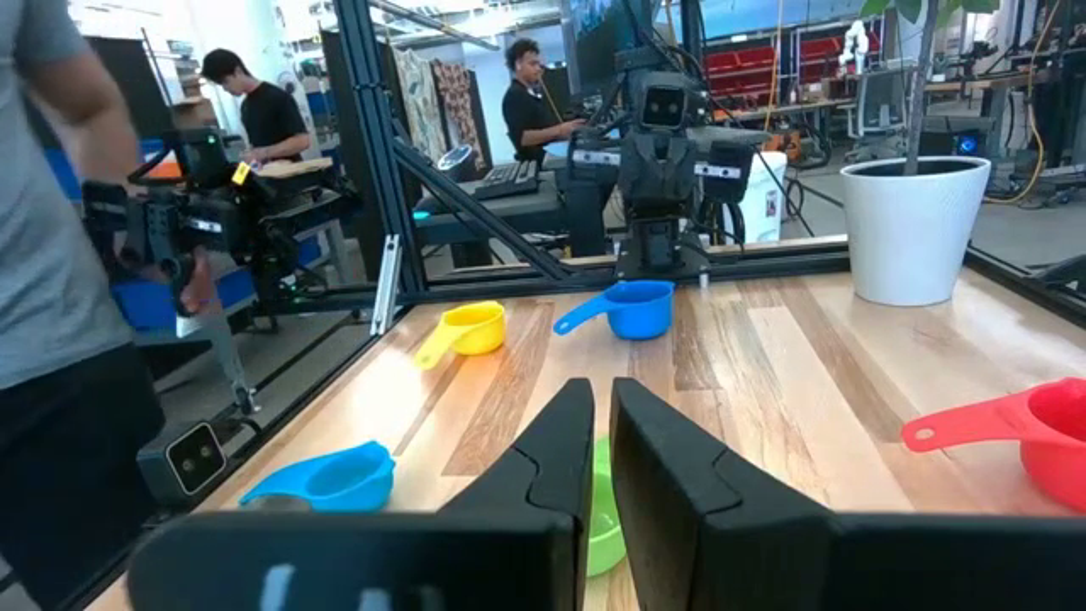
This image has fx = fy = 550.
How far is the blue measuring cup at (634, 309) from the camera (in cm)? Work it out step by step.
Physical span ≈ 10.3 cm
Opposite edges: (574, 309), (671, 309)
Span in the image = 671 - 574 = 97 px
Depth = focal length * physical span / span in the image = 550 * 10.3 / 97 = 58.4 cm
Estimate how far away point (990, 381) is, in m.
0.431
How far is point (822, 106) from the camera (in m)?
4.798
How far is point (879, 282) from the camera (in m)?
0.587
